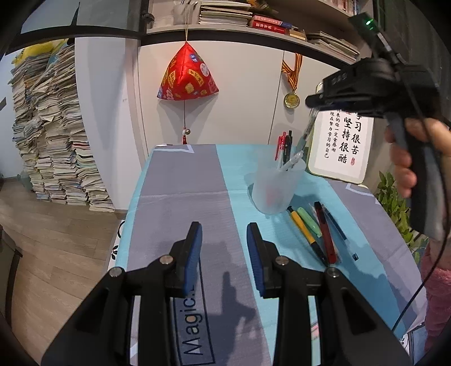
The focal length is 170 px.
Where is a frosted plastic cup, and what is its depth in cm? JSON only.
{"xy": [274, 187], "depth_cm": 25.5}
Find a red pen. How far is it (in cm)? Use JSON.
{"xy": [321, 218], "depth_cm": 26.9}
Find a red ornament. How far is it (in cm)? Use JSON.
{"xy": [187, 79], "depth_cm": 38.8}
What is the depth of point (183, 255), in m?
0.08
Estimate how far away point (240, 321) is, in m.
0.16
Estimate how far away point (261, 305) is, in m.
0.17
